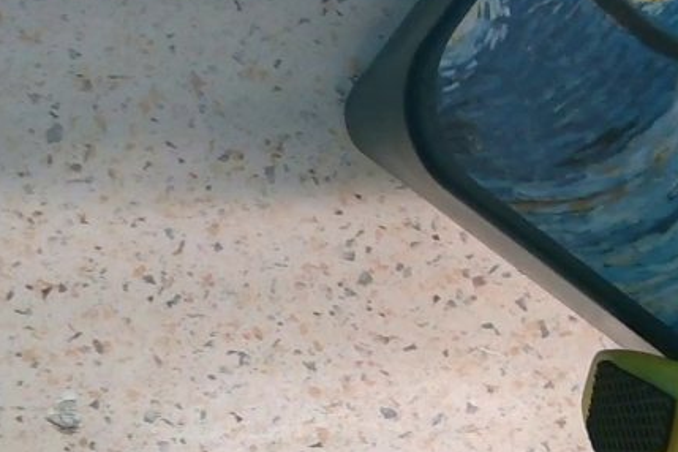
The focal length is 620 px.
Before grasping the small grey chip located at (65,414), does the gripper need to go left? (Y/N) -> Y
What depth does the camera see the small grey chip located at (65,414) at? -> 154 mm
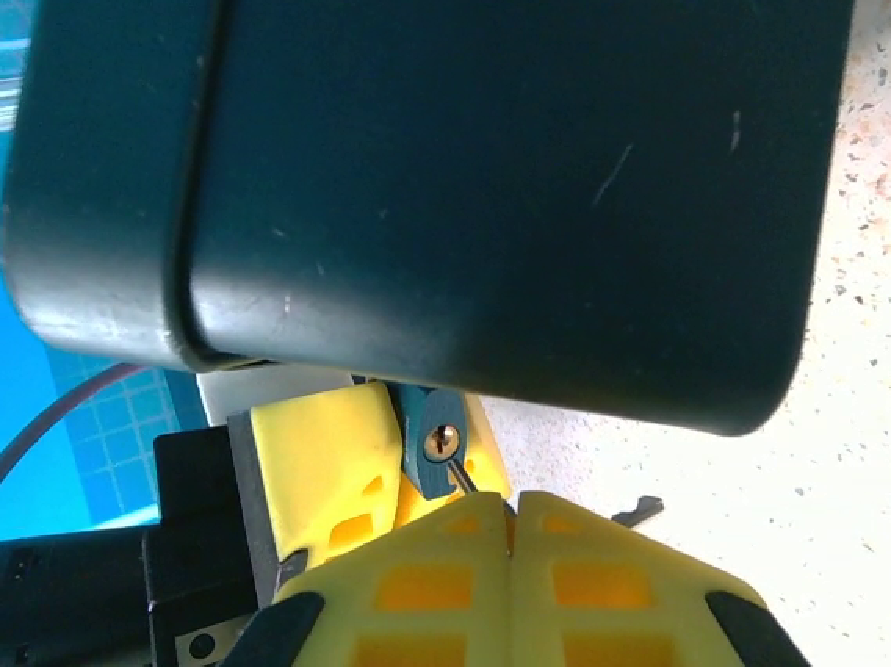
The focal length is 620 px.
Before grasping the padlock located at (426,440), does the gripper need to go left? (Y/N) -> Y
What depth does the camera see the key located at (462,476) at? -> 132 mm
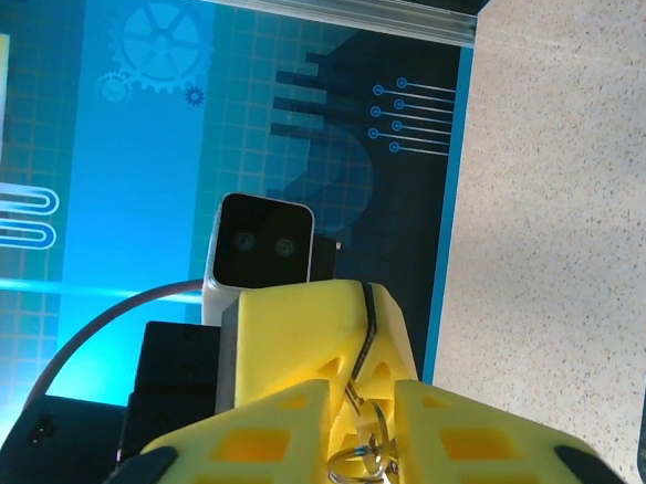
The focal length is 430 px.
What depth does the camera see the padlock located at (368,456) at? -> 107 mm
